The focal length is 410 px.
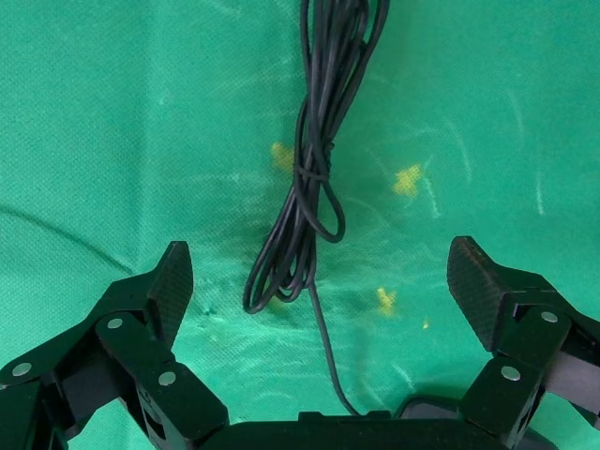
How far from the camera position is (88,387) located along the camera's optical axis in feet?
0.311

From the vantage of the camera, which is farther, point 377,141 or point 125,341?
point 377,141

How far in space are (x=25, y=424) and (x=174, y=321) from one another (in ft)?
0.178

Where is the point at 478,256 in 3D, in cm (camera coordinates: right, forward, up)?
(5.8, 13.3, -1.0)

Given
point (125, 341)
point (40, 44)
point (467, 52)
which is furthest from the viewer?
point (467, 52)

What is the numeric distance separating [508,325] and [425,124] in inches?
4.00

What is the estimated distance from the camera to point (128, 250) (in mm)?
170

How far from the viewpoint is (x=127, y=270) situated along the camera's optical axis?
0.172 metres

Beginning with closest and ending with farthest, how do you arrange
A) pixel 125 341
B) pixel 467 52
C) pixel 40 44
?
1. pixel 125 341
2. pixel 40 44
3. pixel 467 52

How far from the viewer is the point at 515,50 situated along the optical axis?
0.183 meters

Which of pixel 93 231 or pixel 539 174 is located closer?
pixel 93 231

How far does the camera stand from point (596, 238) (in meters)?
0.216

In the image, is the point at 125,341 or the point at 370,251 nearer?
the point at 125,341

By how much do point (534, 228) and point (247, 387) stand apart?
164 millimetres

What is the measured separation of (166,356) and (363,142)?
126mm

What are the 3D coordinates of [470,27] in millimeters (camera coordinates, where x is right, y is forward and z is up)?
(73, 177, 85)

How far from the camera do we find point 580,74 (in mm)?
193

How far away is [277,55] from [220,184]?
0.185 ft

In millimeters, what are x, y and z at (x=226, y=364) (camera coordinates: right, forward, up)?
(-35, 192, -66)

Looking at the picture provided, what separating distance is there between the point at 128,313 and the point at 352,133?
0.118m

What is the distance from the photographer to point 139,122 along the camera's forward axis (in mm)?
159

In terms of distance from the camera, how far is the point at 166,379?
8.0cm

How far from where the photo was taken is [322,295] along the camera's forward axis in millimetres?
193
